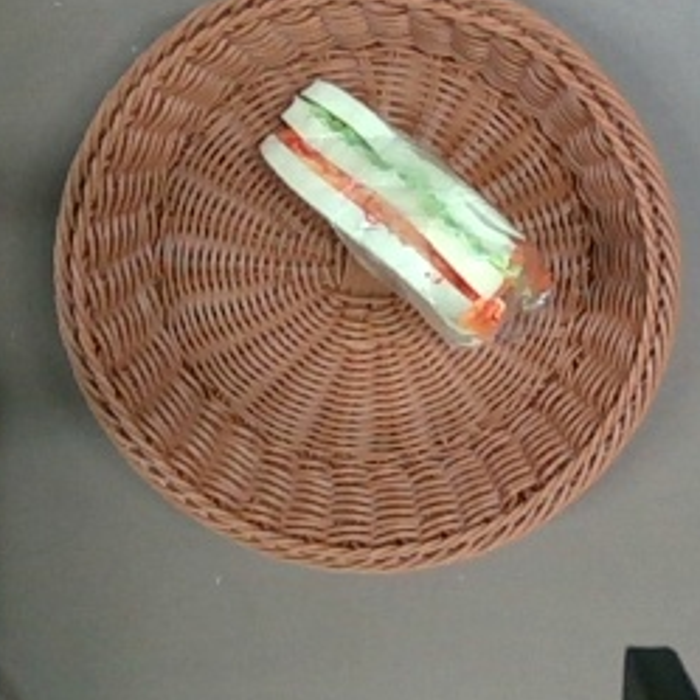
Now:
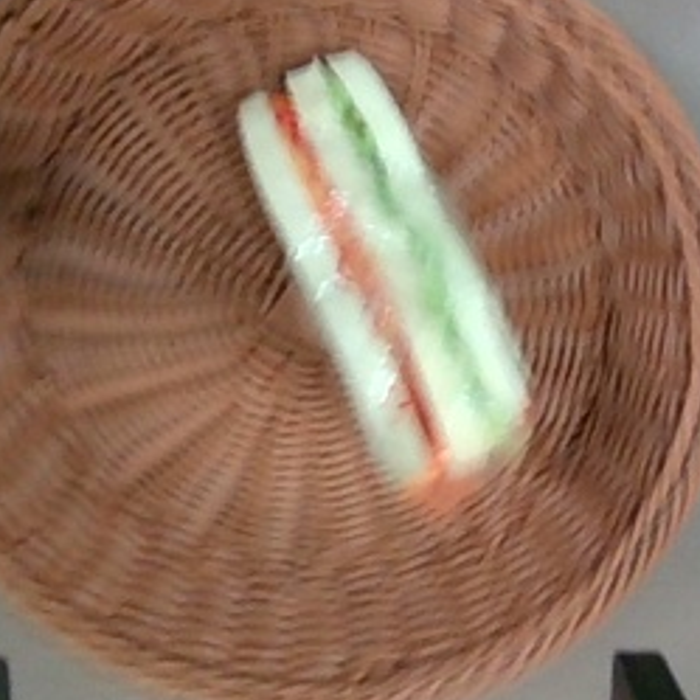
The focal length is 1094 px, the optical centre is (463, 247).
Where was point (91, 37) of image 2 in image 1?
[147, 149]
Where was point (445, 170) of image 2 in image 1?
[413, 132]
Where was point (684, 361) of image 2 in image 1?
[629, 188]
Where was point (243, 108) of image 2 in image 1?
[263, 149]
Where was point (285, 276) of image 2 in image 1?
[339, 248]
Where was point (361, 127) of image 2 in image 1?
[343, 126]
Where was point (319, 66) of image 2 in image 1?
[299, 100]
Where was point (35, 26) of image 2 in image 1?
[110, 156]
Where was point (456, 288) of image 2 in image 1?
[443, 194]
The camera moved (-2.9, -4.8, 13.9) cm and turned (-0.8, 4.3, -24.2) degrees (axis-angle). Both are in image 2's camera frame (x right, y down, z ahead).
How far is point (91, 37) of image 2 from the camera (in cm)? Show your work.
Same point in image 1: (147, 149)
Lens distortion: small
Corrected for the turn = (147, 149) rotated by (0.8, -4.3, 24.2) degrees = (131, -10)
Parallax in y = -10 − 37 = -47 px
Pixels from centre = -10 − 247 = -257 px
Depth = (focal length × move down − pixels from centre × move ahead) ÷ parallax = (1094 × (-4.8) − (-257) × 13.9) ÷ (-47) = (-5251.2 − (-3572.3)) ÷ (-47) = -1678.9 ÷ (-47) = 35.7 cm
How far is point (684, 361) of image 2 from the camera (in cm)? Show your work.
Same point in image 1: (629, 188)
Lens distortion: small
Corrected for the turn = (629, 188) rotated by (0.8, -4.3, 24.2) degrees = (561, 229)
Parallax in y = 229 − 361 = -132 px
Pixels from centre = 229 − 247 = -18 px
Depth = (focal length × move down − pixels from centre × move ahead) ÷ parallax = (1094 × (-4.8) − (-18) × 13.9) ÷ (-132) = (-5251.2 − (-250.2)) ÷ (-132) = -5001 ÷ (-132) = 37.9 cm
